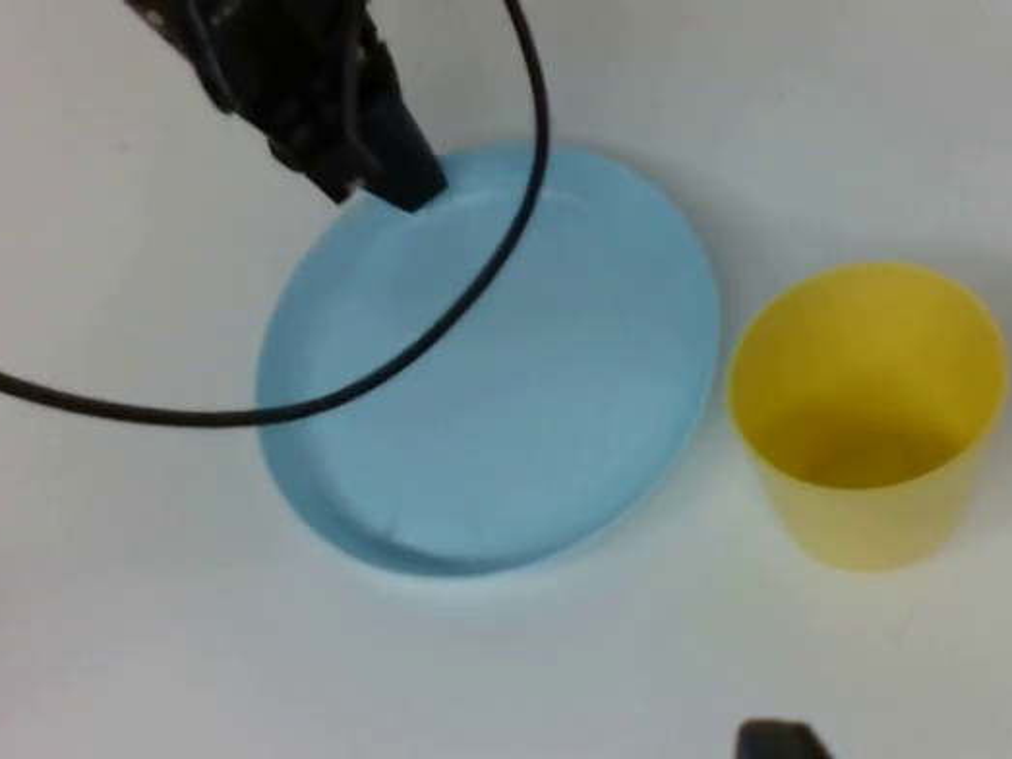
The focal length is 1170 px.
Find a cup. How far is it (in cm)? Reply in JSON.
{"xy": [867, 378], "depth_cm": 39.3}
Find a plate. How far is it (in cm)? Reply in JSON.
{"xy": [554, 407], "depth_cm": 45.8}
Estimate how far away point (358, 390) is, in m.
0.49
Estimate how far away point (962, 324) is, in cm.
34.4
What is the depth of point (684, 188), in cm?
48.5
